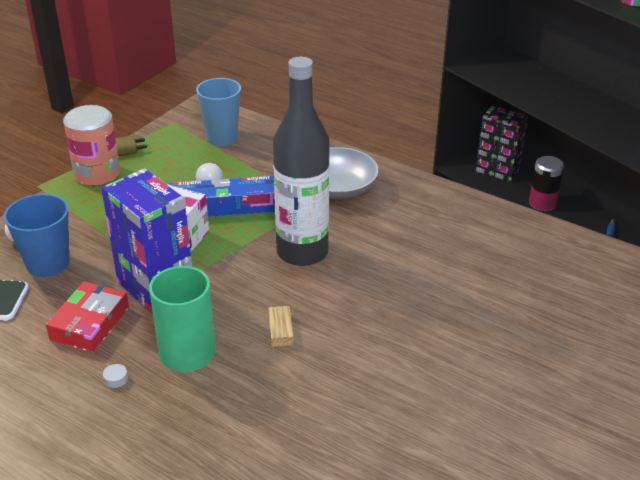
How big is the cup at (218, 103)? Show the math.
True size: about 11.3 cm
Opposite edges: (218, 78), (218, 145)
Size in the image = 145 - 78 = 67 px
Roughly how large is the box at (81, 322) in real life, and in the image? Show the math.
True size: about 9.5 cm
Opposite edges: (65, 344), (109, 288)
Size in the image = sqrt((109 - 65)^2 + (344 - 288)^2) = 71 px
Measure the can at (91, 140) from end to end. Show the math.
True size: about 12.5 cm
Opposite edges: (85, 106), (100, 185)
Size in the image = sqrt((100 - 85)^2 + (185 - 106)^2) = 80 px
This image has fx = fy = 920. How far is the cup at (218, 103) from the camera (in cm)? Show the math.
Distance = focal length * true size / size in the image = 920 * 11.3 / 67 = 155.2 cm
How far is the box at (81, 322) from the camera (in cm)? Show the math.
Distance = focal length * true size / size in the image = 920 * 9.5 / 71 = 123.1 cm
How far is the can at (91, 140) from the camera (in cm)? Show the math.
Distance = focal length * true size / size in the image = 920 * 12.5 / 80 = 143.8 cm
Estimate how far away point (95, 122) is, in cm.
140.5
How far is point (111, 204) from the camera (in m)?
1.174
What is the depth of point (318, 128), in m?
1.196
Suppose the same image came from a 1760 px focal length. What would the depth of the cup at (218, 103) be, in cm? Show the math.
Distance = focal length * true size / size in the image = 1760 * 11.3 / 67 = 296.8 cm
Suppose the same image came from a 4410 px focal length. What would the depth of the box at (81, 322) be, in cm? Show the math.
Distance = focal length * true size / size in the image = 4410 * 9.5 / 71 = 590.1 cm
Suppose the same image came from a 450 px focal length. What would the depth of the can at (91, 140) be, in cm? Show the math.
Distance = focal length * true size / size in the image = 450 * 12.5 / 80 = 70.3 cm
